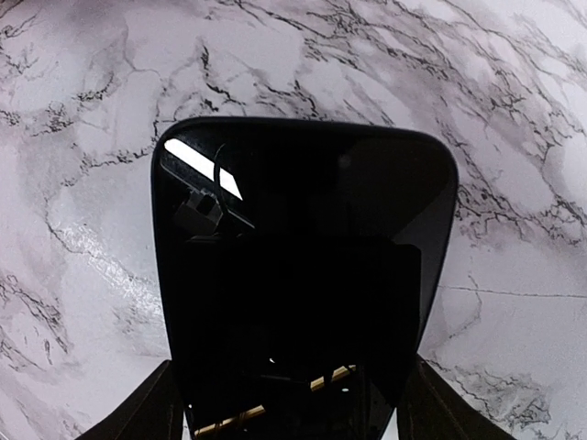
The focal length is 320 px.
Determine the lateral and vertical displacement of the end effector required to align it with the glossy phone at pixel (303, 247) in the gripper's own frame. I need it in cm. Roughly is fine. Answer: right by 0, then up by 5
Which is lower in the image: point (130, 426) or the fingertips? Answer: point (130, 426)
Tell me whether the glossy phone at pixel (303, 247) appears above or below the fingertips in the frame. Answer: above
